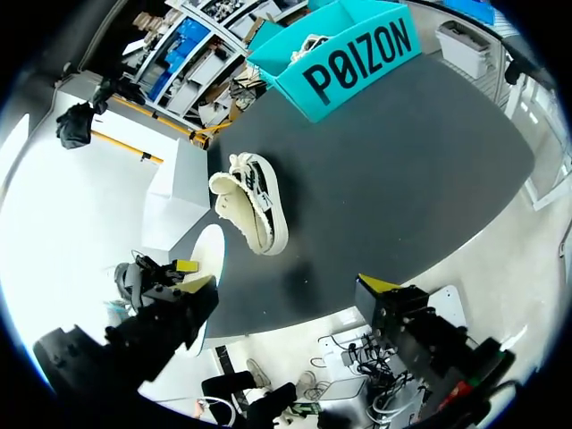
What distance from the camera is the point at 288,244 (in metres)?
0.367

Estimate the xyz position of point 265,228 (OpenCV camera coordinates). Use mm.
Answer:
(-40, 27, 340)

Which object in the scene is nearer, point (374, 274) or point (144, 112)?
point (374, 274)

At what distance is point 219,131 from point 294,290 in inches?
92.52

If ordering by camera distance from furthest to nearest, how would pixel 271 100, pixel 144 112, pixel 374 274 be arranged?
pixel 144 112
pixel 271 100
pixel 374 274

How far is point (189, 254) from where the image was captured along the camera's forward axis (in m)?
0.591

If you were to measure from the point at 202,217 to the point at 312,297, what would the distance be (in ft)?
1.477

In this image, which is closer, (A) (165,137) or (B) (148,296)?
(B) (148,296)

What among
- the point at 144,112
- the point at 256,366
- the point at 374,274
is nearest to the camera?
the point at 374,274

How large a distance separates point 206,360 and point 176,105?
9.158 feet

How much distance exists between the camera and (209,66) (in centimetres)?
149.0

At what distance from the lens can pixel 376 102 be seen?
1.046ft

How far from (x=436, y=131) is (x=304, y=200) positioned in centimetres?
30.0

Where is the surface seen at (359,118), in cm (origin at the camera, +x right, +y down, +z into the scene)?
(15.0, -19.9, 33.7)

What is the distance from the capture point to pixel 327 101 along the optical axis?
13.89 inches

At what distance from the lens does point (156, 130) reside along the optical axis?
1.698 metres

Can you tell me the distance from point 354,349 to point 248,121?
1.111 meters

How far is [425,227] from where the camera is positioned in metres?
0.230

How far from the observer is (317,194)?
35.6 centimetres

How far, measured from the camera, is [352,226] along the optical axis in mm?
302

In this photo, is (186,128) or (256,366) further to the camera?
(186,128)

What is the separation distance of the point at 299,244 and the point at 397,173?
219 millimetres

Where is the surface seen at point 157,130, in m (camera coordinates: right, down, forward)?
(-1.582, -1.014, 1.712)
